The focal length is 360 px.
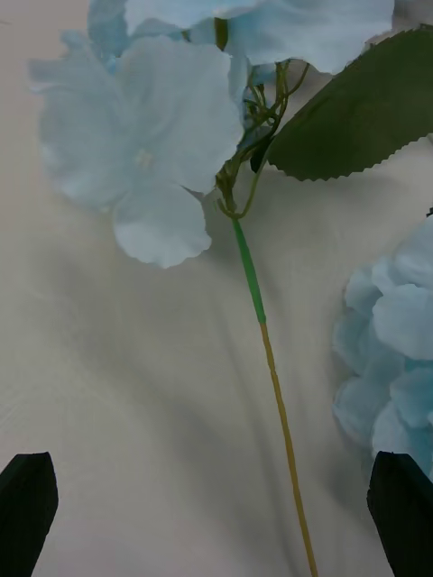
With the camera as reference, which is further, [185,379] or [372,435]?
[185,379]

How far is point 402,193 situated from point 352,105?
6.3 centimetres

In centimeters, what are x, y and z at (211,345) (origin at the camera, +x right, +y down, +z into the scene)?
(-0.2, 3.0, 18.3)

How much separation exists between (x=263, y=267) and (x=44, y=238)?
0.120 meters

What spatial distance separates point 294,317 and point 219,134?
117 millimetres

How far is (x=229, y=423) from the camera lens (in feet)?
0.574

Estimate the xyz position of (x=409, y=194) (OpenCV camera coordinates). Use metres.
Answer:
(0.116, -0.056, 0.209)

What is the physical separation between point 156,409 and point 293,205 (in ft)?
0.441

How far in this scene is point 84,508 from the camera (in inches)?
6.42

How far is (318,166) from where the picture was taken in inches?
8.17

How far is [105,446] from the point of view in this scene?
0.170m

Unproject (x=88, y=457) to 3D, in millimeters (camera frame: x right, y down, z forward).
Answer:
(-60, 81, 168)

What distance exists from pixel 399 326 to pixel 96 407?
0.145 metres

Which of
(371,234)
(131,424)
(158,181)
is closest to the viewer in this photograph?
(158,181)

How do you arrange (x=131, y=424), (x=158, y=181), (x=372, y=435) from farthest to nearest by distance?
(x=131, y=424), (x=372, y=435), (x=158, y=181)

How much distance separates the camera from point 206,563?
161mm

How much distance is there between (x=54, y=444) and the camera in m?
0.169

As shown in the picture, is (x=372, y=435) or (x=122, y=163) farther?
(x=372, y=435)

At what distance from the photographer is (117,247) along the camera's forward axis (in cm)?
19.2

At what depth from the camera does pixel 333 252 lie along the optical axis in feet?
0.650

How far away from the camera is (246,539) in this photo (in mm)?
164

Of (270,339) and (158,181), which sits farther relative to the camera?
(270,339)

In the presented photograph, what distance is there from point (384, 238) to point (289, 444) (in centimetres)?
12.5
